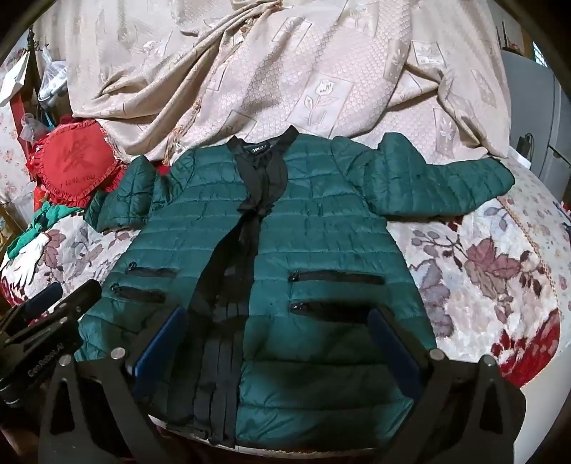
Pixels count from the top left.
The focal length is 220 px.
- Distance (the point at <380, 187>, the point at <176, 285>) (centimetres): 34
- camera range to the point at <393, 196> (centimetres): 32
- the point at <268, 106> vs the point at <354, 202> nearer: point at <354, 202>
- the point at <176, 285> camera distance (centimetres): 26
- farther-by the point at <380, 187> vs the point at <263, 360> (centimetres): 14
